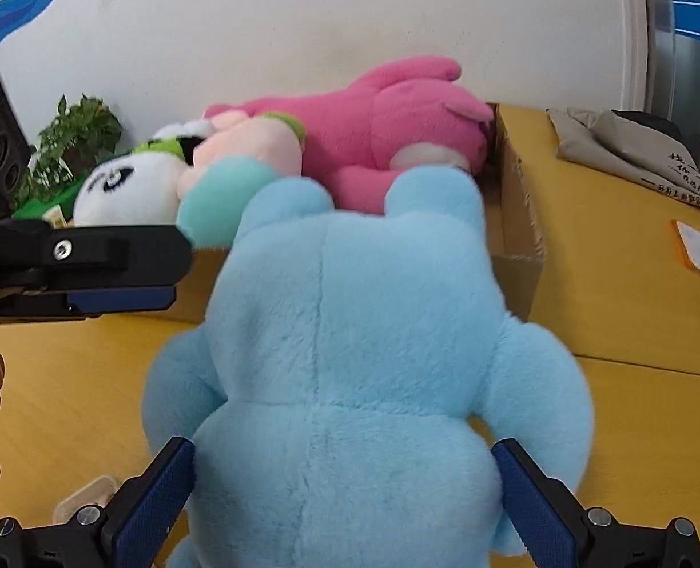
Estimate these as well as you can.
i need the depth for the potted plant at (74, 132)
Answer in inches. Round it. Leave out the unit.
35
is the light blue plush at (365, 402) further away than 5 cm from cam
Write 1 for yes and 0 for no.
1
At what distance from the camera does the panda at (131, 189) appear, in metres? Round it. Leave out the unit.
0.26
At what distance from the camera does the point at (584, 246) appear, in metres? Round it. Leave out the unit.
0.29
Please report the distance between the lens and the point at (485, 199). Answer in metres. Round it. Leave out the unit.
0.36
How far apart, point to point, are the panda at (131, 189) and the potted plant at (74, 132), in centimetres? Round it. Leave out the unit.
112
